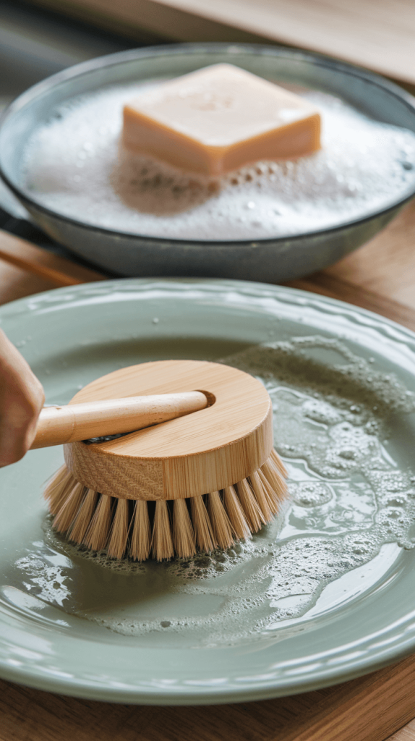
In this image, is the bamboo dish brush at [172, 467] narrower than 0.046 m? No
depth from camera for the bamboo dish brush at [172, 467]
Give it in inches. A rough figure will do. 14 in
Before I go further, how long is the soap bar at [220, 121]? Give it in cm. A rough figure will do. 9 cm
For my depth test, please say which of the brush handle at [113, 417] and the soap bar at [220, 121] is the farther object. The soap bar
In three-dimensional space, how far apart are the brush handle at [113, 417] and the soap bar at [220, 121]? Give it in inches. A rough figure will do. 9 in
